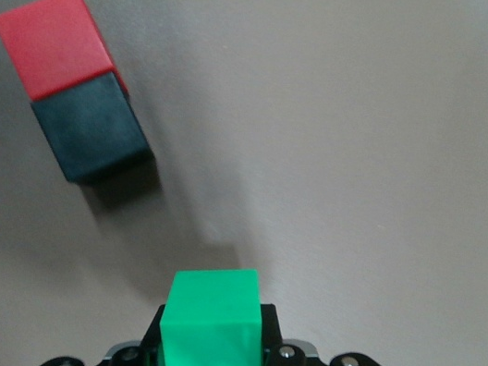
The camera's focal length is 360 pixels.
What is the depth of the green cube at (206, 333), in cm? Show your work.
Real size: about 3.4 cm
Endpoints: (162, 335), (261, 332)
Size in the image = sqrt((261 - 162)^2 + (335 - 332)^2) = 99 px
Distance = focal length * real size / size in the image = 360 * 3.4 / 99 = 12.4 cm
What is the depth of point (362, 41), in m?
0.20
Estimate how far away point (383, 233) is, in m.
0.20
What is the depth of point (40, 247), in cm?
17.3
